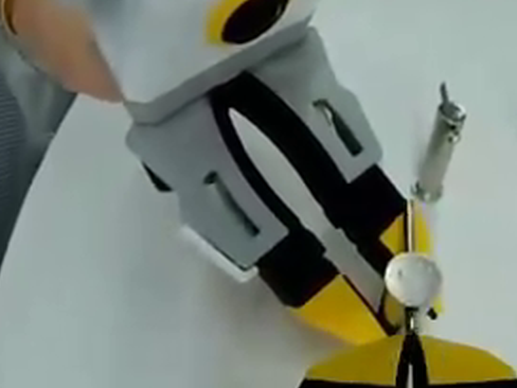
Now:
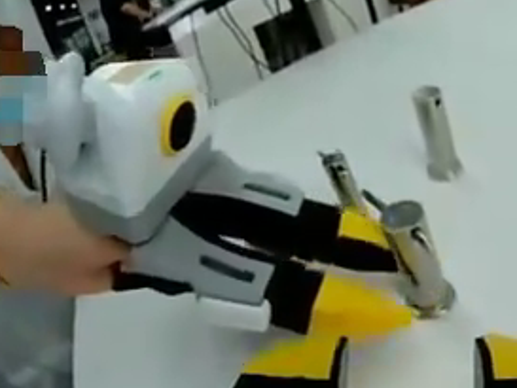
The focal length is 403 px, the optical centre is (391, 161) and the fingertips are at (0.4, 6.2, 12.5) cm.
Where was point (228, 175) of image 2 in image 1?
[309, 71]
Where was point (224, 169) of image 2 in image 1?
[309, 59]
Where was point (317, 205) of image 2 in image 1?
[383, 180]
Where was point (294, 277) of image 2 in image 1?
[304, 258]
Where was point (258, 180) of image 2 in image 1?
[338, 102]
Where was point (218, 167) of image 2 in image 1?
[303, 53]
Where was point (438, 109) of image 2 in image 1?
out of view
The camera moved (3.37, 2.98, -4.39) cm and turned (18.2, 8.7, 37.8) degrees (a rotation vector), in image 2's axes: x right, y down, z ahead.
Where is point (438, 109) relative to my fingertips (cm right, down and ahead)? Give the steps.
In image 1: out of view, so can't triangulate
Depth ~ 25.7 cm
Right of the camera = (x - centre x) * depth / focal length = (438 - 391) * 25.7 / 403 = 3.0 cm
Down from the camera = (y - centre y) * depth / focal length = (109 - 161) * 25.7 / 403 = -3.3 cm
Offset = (right, down, depth) - fingertips = (3.0, -3.3, 25.7) - (0.4, 6.2, 12.5) = (2.6, -9.5, 13.2) cm
Between the fingers? no
